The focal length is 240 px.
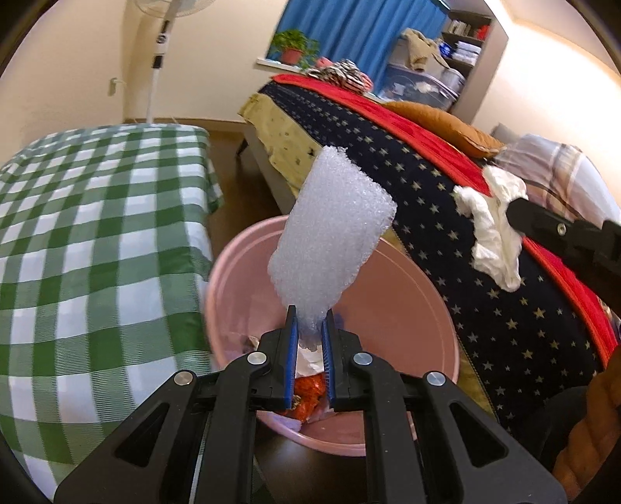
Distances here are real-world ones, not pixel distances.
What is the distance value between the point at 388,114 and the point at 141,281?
1.510ft

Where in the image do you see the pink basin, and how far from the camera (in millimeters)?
[419,295], 268 millimeters

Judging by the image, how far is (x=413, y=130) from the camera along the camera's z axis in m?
0.322

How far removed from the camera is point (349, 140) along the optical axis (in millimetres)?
370

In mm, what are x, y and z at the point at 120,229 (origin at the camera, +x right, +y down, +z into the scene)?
(-164, -21, 158)

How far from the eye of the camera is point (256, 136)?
81.8 cm

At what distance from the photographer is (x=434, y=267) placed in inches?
10.16

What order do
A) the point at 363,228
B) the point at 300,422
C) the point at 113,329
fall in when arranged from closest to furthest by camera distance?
1. the point at 363,228
2. the point at 113,329
3. the point at 300,422

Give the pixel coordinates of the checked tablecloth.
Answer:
(97, 217)

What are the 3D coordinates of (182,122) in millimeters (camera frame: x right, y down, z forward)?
(-743, -758, 1092)

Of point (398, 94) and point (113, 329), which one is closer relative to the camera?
point (113, 329)

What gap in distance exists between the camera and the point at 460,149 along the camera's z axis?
61.4 centimetres

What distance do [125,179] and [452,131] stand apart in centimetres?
81.0

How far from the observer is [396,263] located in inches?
11.38

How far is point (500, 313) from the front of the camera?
182 mm

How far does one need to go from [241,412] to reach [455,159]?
34.6 centimetres

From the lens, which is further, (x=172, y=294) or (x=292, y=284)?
(x=172, y=294)

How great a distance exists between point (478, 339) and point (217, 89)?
1532 mm

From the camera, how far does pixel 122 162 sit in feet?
0.737
